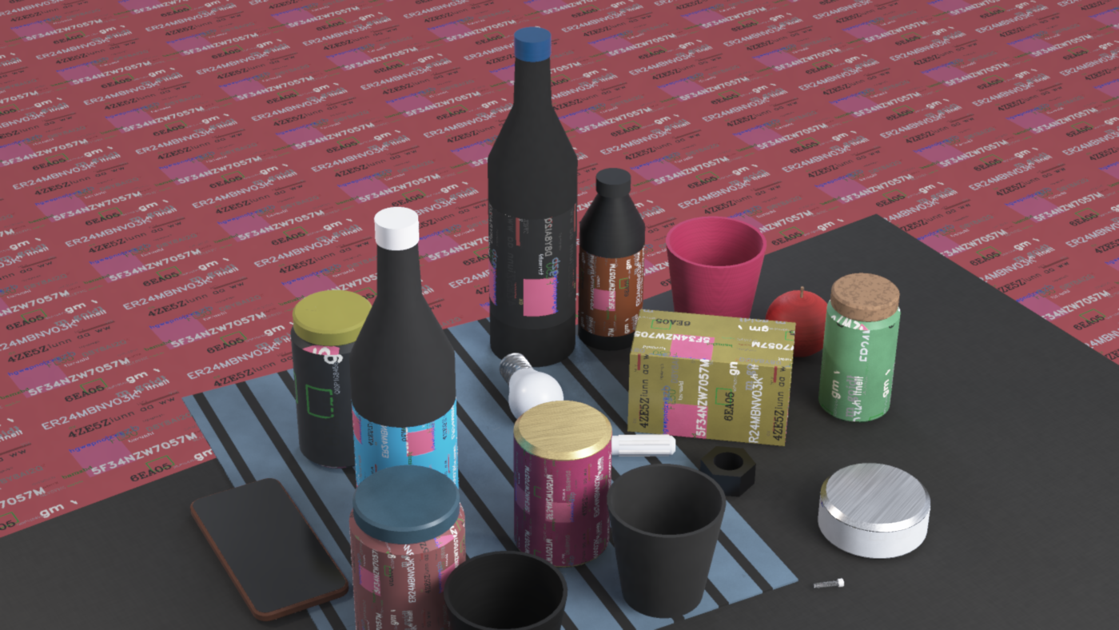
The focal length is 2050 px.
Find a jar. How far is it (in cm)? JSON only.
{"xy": [326, 373], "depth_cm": 161.0}
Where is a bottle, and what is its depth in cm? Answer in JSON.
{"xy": [532, 217], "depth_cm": 171.0}
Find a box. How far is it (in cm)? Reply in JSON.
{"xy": [710, 376], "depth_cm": 167.1}
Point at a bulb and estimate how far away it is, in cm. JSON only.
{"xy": [527, 384], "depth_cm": 169.5}
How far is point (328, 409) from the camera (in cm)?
162.9
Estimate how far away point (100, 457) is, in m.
3.183
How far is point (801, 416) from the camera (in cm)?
173.6
